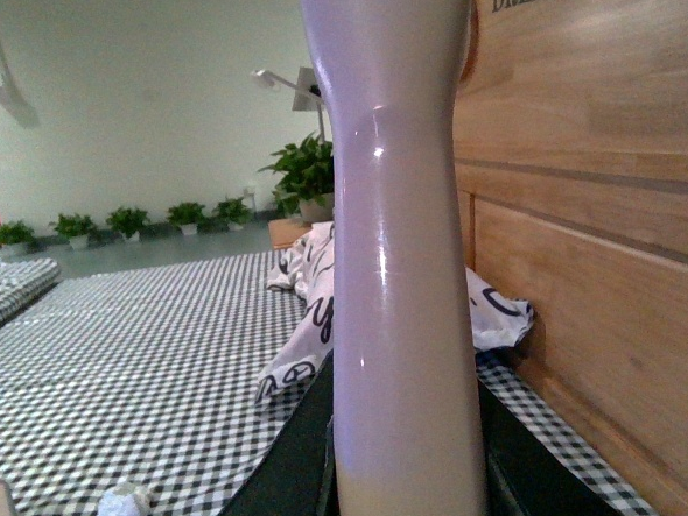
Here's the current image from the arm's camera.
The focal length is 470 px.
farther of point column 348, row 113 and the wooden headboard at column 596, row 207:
The wooden headboard at column 596, row 207.
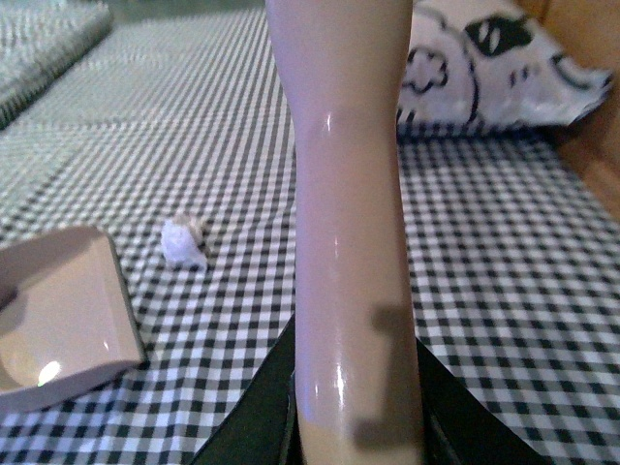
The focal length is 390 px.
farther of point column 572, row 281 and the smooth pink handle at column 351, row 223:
Point column 572, row 281.
